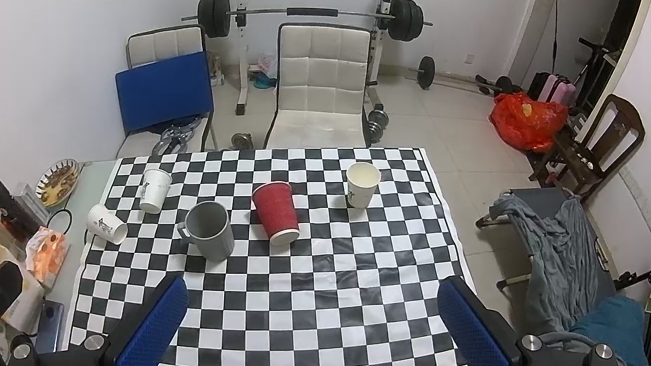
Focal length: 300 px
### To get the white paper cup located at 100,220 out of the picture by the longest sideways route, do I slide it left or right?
Right.

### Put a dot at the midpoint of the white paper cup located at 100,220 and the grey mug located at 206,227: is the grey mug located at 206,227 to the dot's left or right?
Right.

